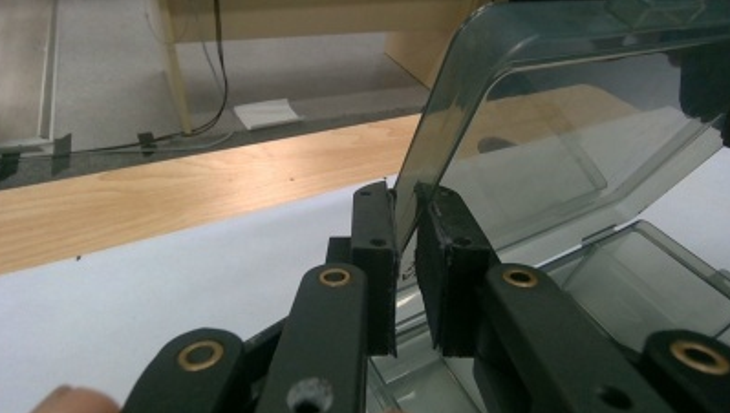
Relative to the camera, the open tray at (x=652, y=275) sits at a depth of 8.5 inches.
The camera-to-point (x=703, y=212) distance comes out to 12.9 inches.
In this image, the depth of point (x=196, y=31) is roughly 49.1 inches.
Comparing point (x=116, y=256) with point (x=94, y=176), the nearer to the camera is point (x=116, y=256).
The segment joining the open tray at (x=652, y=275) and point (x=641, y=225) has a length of 1.3 inches.
